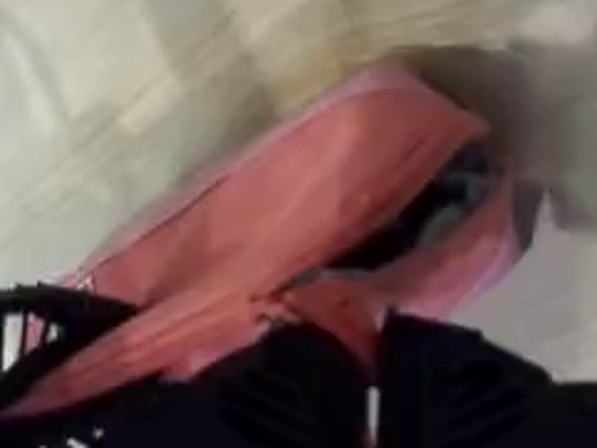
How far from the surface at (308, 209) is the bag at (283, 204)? 13 mm.
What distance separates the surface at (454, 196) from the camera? 253 mm.
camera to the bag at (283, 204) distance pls 255 mm.
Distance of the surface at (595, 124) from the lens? 264 mm.
